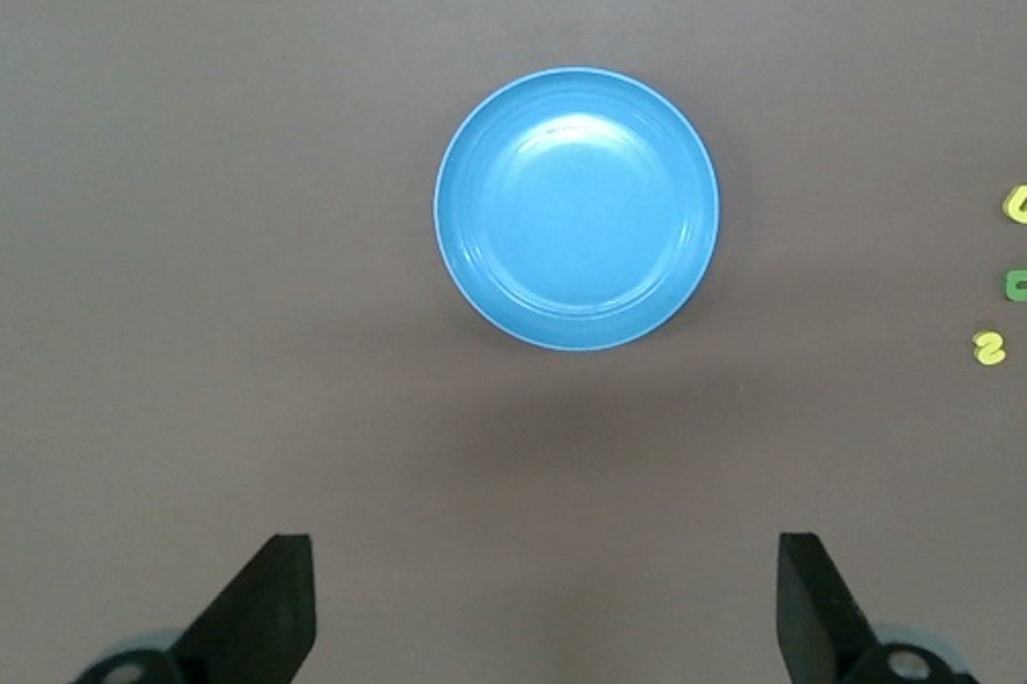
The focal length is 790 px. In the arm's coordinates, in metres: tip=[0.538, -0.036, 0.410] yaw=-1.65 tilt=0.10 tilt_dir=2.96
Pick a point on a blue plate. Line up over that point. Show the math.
Blue plate: at (576, 202)
Where the gripper would land: (590, 232)
Gap right in the image ≈ -0.009 m
Gap up in the image ≈ 0.021 m
Image right, in the arm's axes = (cos(yaw), sin(yaw)) = (cos(-1.65), sin(-1.65)) = (-0.079, -0.997)
Image up, in the arm's axes = (-sin(yaw), cos(yaw)) = (0.997, -0.079)
Move = gap right * image right + gap up * image up = -0.009 * (-0.079, -0.997) + 0.021 * (0.997, -0.079) = (0.022, 0.007) m
Target = tip + move = (0.538, -0.036) + (0.022, 0.007) = (0.560, -0.029) m
Length of the move = sqrt(0.022^2 + 0.007^2) = 0.023 m
Lined up already (within 0.02 m)? 0.023 >= 0.02, so no
